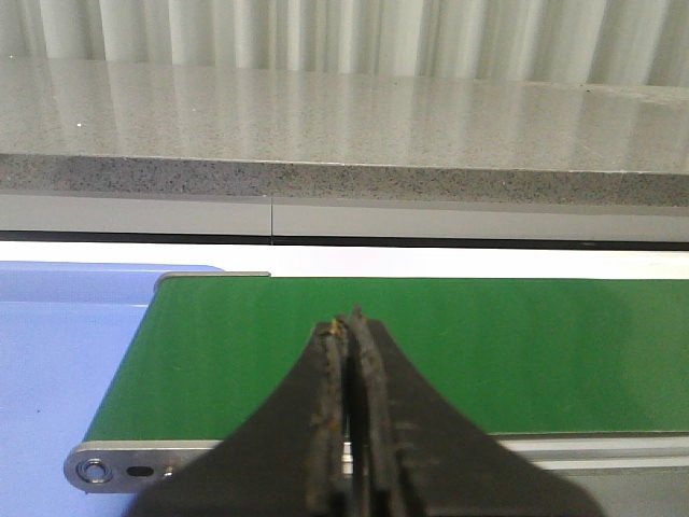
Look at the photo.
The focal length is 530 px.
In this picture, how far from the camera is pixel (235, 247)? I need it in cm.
I'd say 57 cm.
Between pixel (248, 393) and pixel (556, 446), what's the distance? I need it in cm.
Close to 15 cm.
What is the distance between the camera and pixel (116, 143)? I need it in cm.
Depth: 56 cm.
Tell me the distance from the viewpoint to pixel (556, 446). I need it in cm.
Approximately 26 cm.
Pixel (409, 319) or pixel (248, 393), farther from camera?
Looks like pixel (409, 319).
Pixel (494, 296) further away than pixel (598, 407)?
yes
